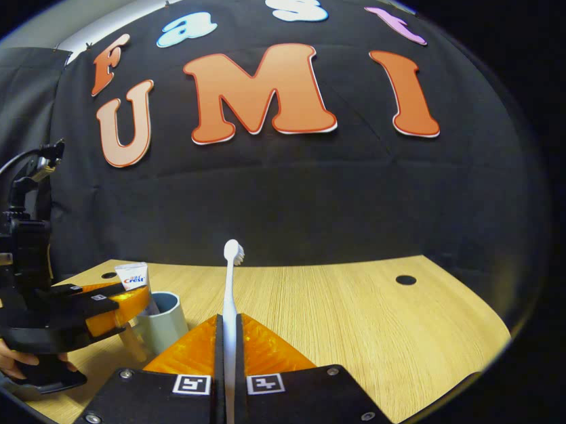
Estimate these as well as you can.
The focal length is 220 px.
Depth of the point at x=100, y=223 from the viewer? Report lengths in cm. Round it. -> 64 cm.
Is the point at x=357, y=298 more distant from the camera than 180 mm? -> Yes.
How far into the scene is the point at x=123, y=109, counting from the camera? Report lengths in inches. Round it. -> 21 in.
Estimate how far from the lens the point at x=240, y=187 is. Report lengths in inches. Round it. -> 21 in.
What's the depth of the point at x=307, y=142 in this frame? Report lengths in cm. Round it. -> 49 cm.
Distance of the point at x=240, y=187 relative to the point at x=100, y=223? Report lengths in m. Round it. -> 0.63 m.
